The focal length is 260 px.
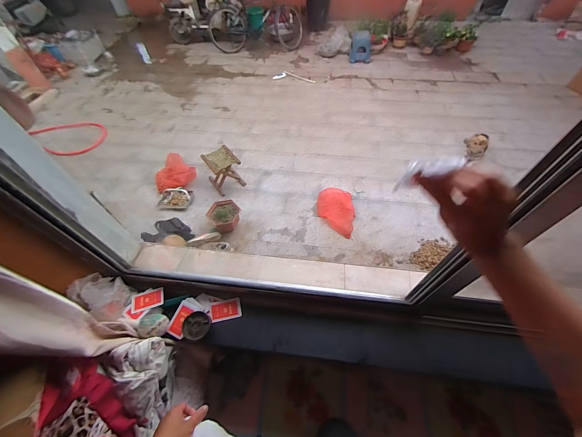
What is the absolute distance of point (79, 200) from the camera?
0.637 m

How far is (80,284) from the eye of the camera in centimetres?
57.0

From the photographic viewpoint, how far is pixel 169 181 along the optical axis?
2.087 m

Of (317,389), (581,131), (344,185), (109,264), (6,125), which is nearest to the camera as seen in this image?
(581,131)

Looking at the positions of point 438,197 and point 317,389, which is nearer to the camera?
point 438,197

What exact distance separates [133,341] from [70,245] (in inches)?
10.47

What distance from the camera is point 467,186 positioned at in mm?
296

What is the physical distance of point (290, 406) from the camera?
0.819 meters

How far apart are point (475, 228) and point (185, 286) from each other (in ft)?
2.379

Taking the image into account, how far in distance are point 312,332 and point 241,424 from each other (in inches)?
14.12

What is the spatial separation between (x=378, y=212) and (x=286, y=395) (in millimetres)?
1698

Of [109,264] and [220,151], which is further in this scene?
[220,151]

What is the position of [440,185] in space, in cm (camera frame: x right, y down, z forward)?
(18.3, -4.0, 31.8)

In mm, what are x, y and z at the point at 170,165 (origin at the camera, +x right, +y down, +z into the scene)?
(-985, -430, 2124)

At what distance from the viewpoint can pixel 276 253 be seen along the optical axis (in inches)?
73.94

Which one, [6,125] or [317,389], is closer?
[6,125]

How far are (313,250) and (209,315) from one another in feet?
4.104

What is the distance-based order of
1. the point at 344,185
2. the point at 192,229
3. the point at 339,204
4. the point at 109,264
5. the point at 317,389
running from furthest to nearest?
the point at 344,185 → the point at 339,204 → the point at 192,229 → the point at 317,389 → the point at 109,264

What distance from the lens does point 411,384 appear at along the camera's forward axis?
2.643ft

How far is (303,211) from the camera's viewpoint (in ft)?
7.090

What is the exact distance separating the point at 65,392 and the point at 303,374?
2.065ft

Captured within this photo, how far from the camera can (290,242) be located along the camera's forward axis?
1.949 meters

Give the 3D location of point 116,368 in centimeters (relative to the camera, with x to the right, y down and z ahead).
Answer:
(-38.4, 33.0, 57.1)
